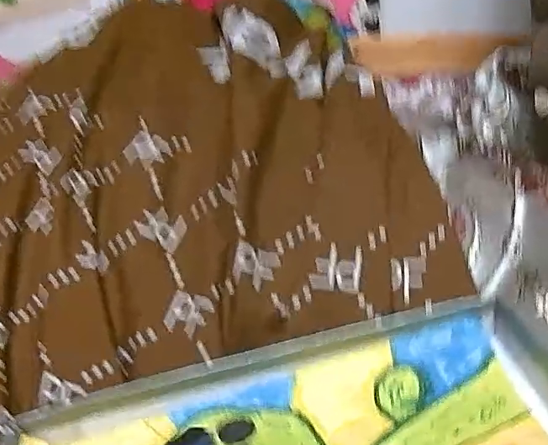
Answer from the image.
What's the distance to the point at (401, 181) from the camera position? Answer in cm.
49.0 centimetres

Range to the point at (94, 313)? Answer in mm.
443 millimetres

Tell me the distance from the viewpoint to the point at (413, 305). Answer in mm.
441 millimetres

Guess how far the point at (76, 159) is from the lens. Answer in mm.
539 millimetres

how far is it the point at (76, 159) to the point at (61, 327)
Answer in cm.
16.6 centimetres

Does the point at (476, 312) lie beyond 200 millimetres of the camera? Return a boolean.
True

